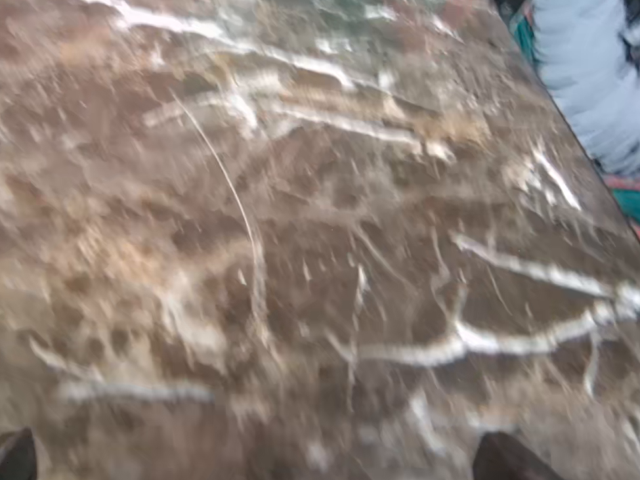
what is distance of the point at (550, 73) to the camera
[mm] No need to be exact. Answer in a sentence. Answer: That's 426 mm.
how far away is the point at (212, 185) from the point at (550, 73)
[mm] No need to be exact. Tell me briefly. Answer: 361 mm
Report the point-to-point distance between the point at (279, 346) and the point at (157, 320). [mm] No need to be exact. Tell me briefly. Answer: Approximately 46 mm.
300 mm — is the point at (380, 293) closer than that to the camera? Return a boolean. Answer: True
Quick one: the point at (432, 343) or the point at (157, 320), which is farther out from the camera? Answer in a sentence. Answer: The point at (432, 343) is further away.
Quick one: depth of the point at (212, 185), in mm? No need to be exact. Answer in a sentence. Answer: I'd say 196 mm.
